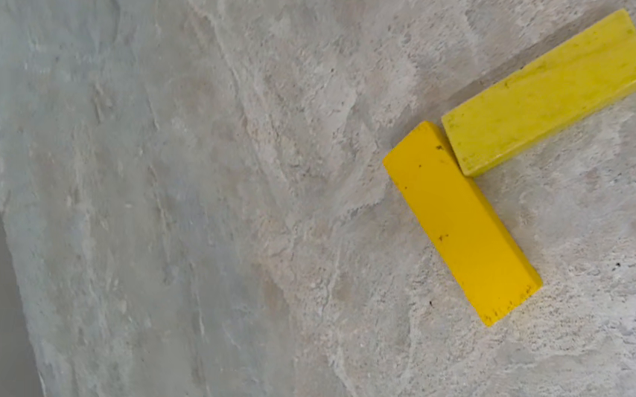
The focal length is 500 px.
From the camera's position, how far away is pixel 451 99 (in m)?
0.231

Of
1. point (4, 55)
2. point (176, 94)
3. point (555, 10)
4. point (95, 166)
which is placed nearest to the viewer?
point (555, 10)

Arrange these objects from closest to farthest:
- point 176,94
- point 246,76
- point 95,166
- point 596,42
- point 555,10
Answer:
point 596,42 < point 555,10 < point 246,76 < point 176,94 < point 95,166

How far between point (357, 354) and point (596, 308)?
0.122 meters

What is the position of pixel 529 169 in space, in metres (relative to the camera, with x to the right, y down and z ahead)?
(0.094, -0.012, 0.207)

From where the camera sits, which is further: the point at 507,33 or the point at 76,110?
the point at 76,110

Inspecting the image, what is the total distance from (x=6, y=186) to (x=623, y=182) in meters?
0.441

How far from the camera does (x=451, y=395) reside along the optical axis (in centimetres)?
22.8

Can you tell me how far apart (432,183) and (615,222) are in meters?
0.081

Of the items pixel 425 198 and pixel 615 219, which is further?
pixel 425 198

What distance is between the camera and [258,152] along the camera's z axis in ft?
0.980

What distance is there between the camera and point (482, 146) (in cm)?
20.8

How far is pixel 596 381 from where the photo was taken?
188 millimetres

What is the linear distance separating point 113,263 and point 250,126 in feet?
0.458

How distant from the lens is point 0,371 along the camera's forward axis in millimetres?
455

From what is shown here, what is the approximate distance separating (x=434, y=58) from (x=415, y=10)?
25 mm

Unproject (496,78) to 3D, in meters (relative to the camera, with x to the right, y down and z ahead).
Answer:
(0.082, -0.052, 0.217)

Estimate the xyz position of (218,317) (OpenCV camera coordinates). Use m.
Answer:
(-0.053, 0.064, 0.318)

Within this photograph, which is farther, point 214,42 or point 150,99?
point 150,99

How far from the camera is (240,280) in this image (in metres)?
0.307

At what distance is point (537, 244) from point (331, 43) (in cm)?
14.5

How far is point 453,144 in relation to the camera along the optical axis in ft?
0.710

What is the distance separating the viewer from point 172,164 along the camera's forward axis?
0.340 meters
